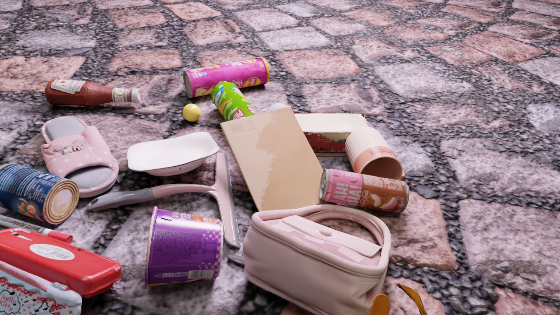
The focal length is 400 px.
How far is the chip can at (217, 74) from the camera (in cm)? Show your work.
Edges: (184, 84), (268, 69)
Physical size parallel to the image plane ≈ 21.9 cm
Size in the image = √((268 − 184)² + (84 − 69)²) = 85 px
Distance = focal length × physical size / size in the image = 400 × 21.9 / 85 = 103.1 cm
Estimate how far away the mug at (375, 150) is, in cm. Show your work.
Edges: (364, 127), (398, 179)
Physical size parallel to the image plane ≈ 12.2 cm
Size in the image = √((398 − 364)² + (179 − 127)²) = 62 px
Distance = focal length × physical size / size in the image = 400 × 12.2 / 62 = 78.7 cm
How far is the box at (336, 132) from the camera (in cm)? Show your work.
Edges: (299, 125), (368, 125)
Physical size parallel to the image plane ≈ 14.5 cm
Size in the image = 368 − 299 = 69 px
Distance = focal length × physical size / size in the image = 400 × 14.5 / 69 = 84.1 cm
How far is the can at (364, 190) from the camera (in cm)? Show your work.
Edges: (320, 184), (408, 199)
Physical size parallel to the image plane ≈ 15.7 cm
Size in the image = √((408 − 320)² + (199 − 184)²) = 89 px
Distance = focal length × physical size / size in the image = 400 × 15.7 / 89 = 70.6 cm
